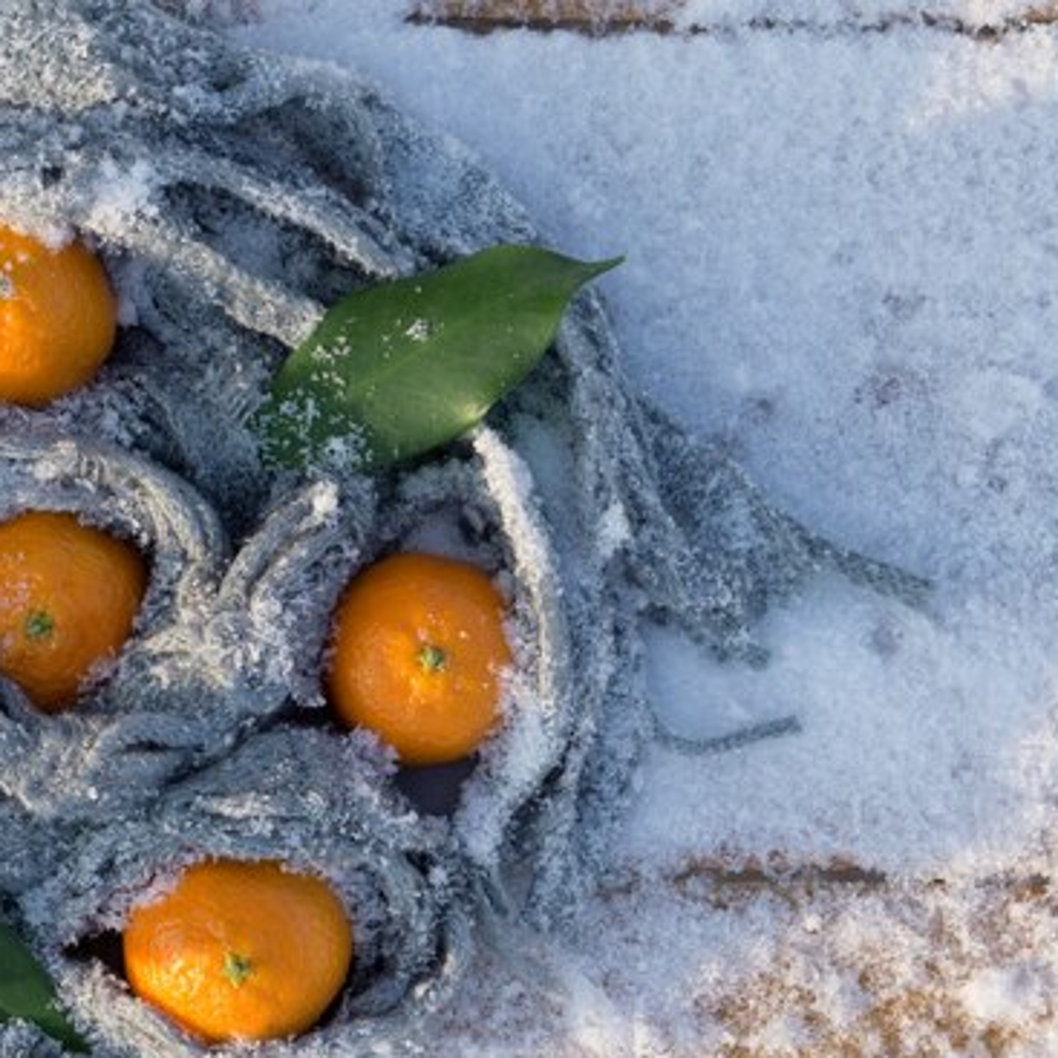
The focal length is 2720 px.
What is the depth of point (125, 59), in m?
0.693
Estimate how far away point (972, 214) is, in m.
0.744
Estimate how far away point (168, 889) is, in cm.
68.5
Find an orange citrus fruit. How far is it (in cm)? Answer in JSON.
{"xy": [240, 949], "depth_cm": 67.1}
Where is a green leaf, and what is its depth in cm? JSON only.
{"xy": [416, 358], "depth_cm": 68.7}
